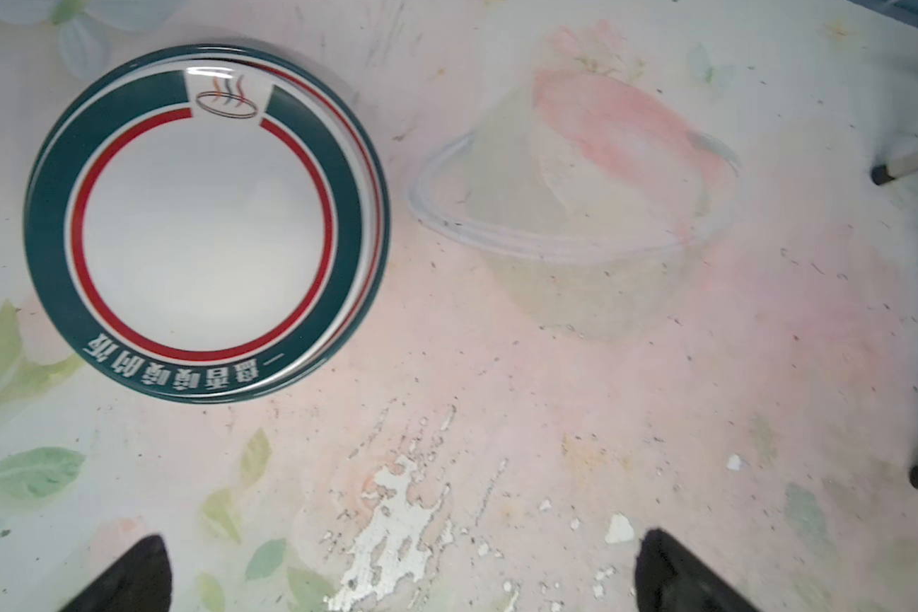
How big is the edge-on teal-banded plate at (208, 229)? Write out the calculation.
True span: about 19.4 cm
Edges: (26, 218), (388, 230)
Apparent span = sqrt((388 - 26)^2 + (230 - 218)^2) = 362 px
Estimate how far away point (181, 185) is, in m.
0.29
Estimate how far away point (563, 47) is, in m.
0.37
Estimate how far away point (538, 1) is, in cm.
37.1
